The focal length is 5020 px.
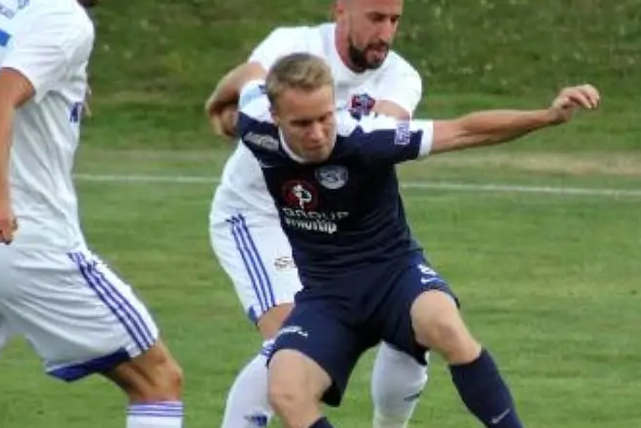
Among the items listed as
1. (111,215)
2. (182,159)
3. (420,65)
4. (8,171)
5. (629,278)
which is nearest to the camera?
(8,171)

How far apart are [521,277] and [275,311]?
14.8 metres

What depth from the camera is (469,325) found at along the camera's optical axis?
29.9 metres

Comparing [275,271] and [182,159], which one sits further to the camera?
[182,159]

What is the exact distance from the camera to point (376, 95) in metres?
19.4

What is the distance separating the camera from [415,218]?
40714mm

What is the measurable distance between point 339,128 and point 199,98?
41.9 metres

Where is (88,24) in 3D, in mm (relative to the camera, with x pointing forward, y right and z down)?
(15541, -718, -585)

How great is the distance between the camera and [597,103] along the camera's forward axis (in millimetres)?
17244

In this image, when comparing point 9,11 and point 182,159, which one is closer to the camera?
point 9,11

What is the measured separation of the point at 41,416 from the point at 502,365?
12.3ft

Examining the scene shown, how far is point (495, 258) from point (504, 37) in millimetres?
25923

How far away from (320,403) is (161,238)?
21069mm

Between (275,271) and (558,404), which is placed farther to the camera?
(558,404)

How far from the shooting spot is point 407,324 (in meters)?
17.4

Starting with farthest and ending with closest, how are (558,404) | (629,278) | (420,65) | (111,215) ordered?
1. (420,65)
2. (111,215)
3. (629,278)
4. (558,404)

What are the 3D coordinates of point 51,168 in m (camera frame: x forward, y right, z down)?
(15.74, -0.84, -0.14)

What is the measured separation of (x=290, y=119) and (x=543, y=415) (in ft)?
22.3

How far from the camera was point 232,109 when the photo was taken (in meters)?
18.6

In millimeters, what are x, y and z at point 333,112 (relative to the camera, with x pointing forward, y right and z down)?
(16814, 44, -339)

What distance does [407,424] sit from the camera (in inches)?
892

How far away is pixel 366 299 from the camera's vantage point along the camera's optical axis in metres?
17.5

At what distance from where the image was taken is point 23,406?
2401 cm
